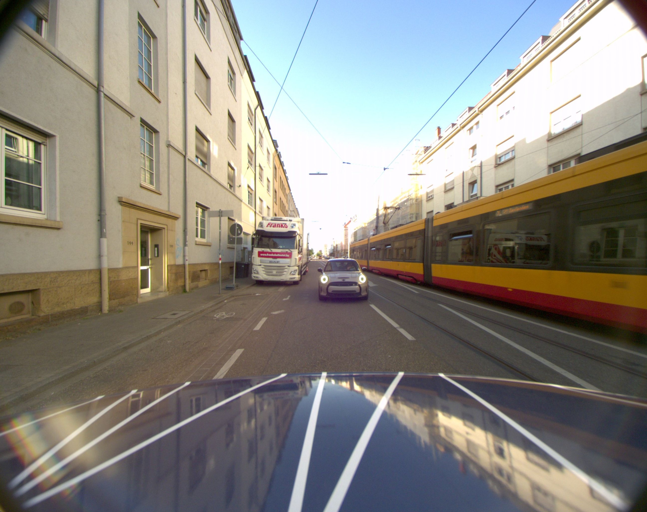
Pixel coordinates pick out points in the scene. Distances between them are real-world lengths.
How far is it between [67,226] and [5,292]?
1.61 metres

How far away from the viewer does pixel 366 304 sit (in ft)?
25.4

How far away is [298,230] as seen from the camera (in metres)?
13.6

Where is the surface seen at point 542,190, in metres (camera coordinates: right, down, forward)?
(4.85, -1.51, 5.05)

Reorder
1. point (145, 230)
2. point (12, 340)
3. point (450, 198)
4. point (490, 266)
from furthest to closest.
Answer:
point (450, 198), point (145, 230), point (490, 266), point (12, 340)

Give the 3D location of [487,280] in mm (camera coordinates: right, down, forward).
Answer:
(4699, 636, 6542)

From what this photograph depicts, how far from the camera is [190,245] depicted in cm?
963

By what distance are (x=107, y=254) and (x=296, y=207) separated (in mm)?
59277

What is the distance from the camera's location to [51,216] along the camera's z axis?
14.9 ft

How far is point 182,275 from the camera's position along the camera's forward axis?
893cm

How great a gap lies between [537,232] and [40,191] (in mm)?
13198

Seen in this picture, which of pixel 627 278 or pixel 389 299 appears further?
pixel 389 299

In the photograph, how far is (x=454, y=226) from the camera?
8.22 metres

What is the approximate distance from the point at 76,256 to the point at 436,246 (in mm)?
10921

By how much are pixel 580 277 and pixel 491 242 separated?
243cm

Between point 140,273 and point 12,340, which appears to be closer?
point 12,340

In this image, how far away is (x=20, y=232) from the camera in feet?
13.2

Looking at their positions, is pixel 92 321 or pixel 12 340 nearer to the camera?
pixel 12 340

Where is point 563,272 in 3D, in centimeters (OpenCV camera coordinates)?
(477, 27, 455)

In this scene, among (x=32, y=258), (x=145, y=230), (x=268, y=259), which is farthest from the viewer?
(x=268, y=259)

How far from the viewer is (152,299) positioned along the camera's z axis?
7.34 m

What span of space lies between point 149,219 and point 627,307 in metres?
11.2

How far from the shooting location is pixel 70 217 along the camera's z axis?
4.90 metres
